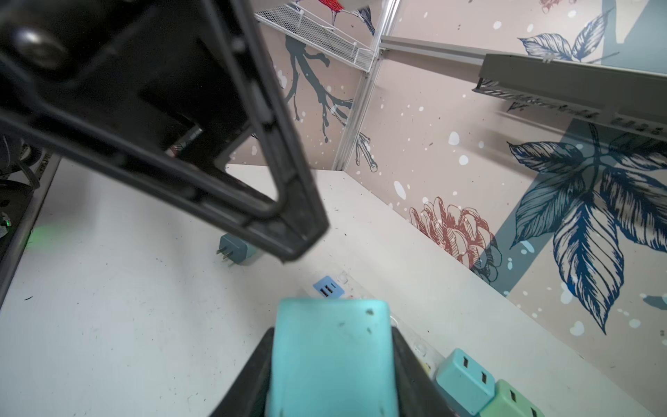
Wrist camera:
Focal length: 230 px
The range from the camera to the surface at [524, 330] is 43.2 cm.
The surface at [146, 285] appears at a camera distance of 27.2 cm.
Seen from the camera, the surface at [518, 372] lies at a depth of 34.5 cm.
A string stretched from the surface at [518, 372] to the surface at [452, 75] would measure 62.5 cm.
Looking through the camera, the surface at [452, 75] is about 62.7 cm away.
